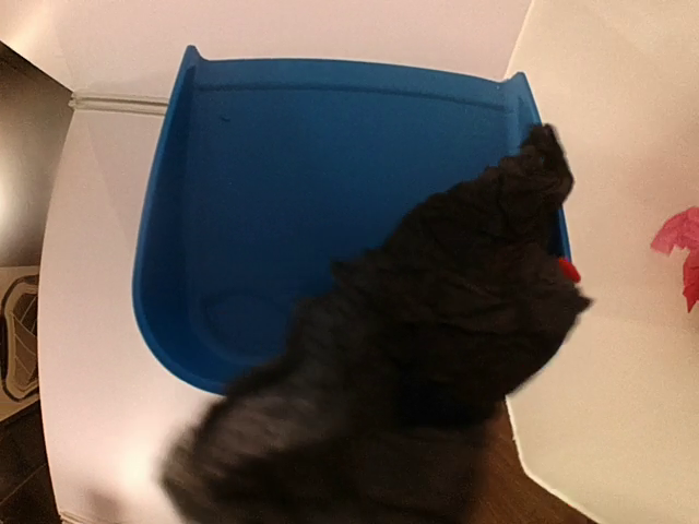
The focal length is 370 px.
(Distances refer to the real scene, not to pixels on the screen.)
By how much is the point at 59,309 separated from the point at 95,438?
295 mm

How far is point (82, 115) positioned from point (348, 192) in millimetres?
789

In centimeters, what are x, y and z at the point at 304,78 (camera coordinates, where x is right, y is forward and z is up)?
(-1.7, 11.4, 6.1)

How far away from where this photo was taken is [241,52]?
1.424ft

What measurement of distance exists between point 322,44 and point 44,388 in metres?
0.870

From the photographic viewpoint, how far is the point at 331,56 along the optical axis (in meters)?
0.419

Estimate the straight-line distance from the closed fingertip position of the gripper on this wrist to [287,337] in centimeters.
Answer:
3.9

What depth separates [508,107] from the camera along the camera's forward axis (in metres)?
0.121

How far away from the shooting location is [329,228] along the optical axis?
4.26 inches

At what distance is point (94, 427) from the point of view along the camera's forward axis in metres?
0.612

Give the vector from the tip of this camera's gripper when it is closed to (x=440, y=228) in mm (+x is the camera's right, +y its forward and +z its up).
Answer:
(22, 8, 63)

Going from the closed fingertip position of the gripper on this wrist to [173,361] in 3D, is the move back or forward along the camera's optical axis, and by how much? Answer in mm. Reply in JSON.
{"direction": "back", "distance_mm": 17}

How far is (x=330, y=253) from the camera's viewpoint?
107 mm

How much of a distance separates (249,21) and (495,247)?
407 mm

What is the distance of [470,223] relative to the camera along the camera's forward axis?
10.1 cm

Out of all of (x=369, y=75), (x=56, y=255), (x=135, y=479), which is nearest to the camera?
(x=369, y=75)

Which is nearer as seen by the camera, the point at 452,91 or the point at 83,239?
the point at 452,91

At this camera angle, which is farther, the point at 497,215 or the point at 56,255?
the point at 56,255

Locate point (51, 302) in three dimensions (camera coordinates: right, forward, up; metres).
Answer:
(-0.631, 0.588, -0.090)

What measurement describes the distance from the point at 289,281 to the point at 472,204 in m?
0.057

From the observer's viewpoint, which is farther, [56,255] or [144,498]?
[144,498]

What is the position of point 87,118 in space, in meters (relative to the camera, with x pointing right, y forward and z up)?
(-0.551, 0.588, 0.292)

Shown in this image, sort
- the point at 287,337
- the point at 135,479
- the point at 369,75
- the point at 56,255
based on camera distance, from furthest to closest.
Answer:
the point at 135,479, the point at 56,255, the point at 369,75, the point at 287,337

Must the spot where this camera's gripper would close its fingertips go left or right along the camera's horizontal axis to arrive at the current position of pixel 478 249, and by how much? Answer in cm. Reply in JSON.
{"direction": "right", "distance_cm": 3.2}

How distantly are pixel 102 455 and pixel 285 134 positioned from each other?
2.900 feet

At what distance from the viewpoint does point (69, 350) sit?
0.599 metres

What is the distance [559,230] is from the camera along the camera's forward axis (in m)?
0.095
